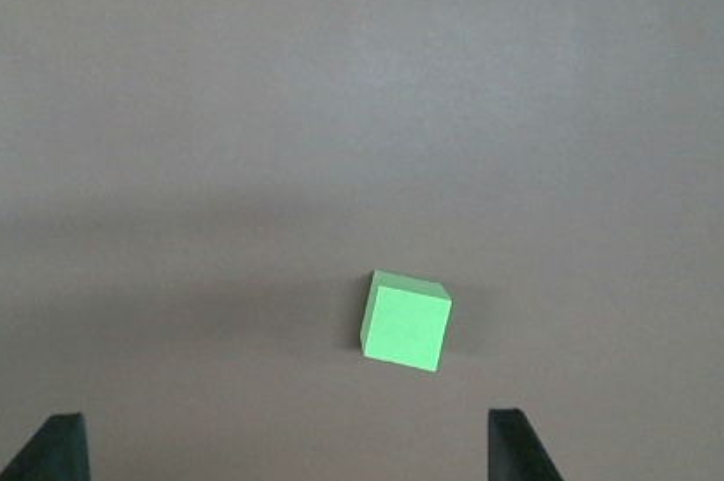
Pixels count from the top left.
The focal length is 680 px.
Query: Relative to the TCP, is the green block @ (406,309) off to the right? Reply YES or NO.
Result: YES
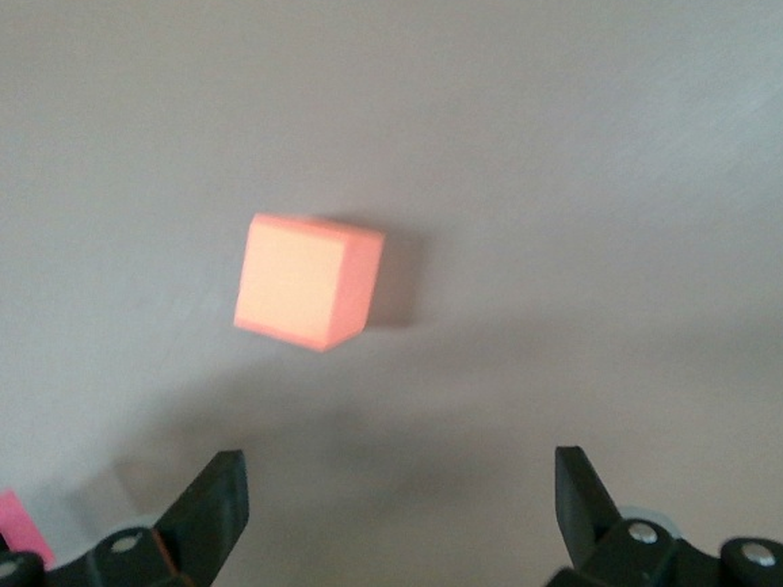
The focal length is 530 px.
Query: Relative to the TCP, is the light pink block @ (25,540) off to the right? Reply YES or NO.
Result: NO
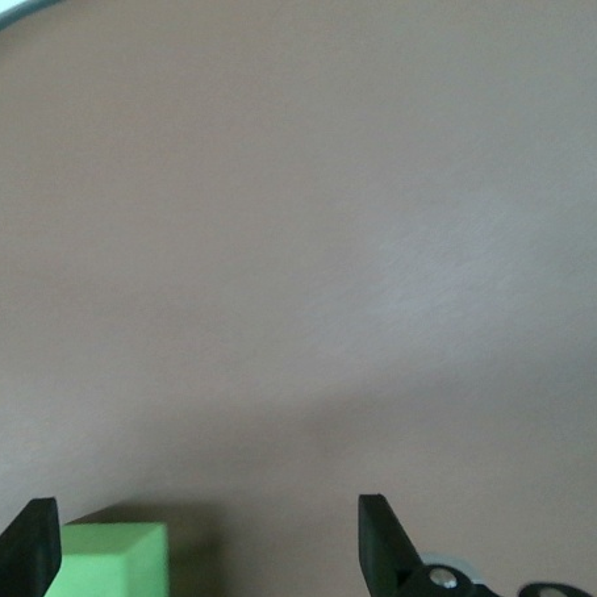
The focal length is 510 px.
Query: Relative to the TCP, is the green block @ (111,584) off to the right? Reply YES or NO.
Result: NO
